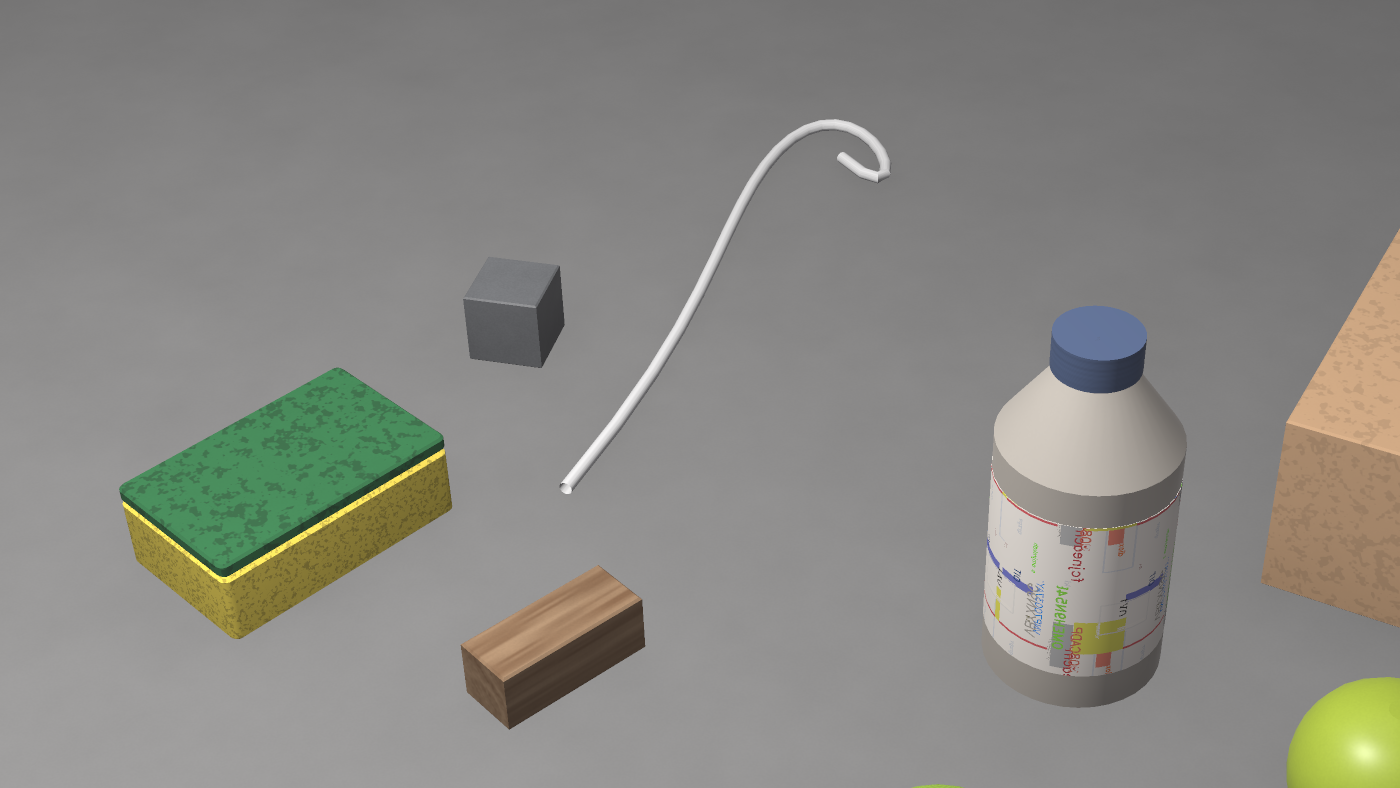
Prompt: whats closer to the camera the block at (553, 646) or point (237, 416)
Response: the block at (553, 646)

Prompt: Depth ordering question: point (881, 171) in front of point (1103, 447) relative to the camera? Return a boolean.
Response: false

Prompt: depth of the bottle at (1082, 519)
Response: 0.719 meters

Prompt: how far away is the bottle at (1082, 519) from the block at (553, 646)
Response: 0.186 meters

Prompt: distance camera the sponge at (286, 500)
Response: 0.815 meters

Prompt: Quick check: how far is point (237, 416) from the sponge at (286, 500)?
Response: 0.114 meters

